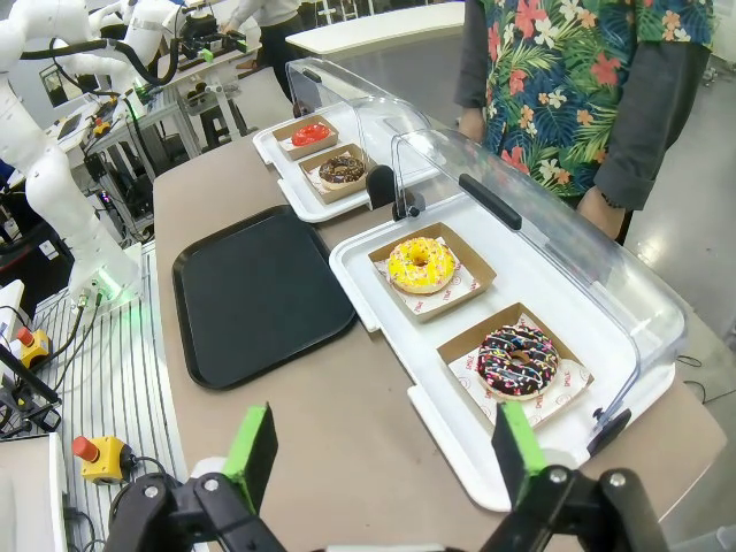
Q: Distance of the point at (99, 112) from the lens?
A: Close to 209.9 cm.
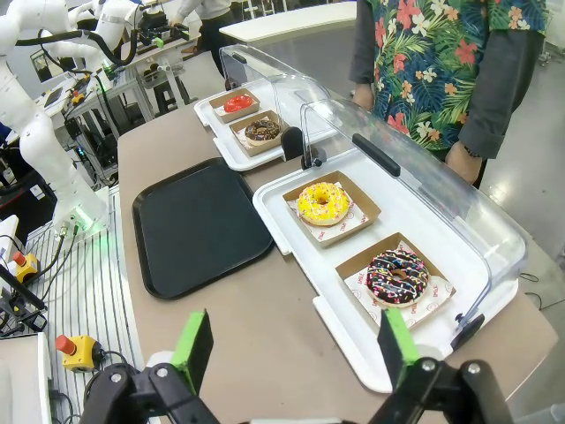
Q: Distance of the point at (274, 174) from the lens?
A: Close to 70.0 cm.
